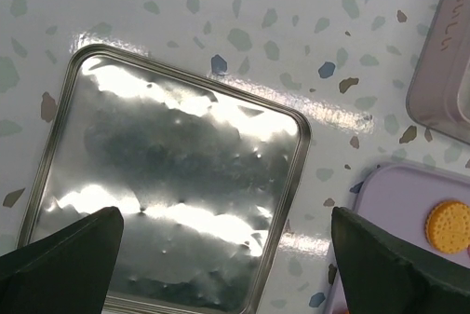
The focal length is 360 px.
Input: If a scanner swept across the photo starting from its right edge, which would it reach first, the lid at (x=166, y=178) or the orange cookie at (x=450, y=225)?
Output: The orange cookie
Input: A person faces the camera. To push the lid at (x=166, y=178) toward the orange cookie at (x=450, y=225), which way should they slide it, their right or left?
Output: Left
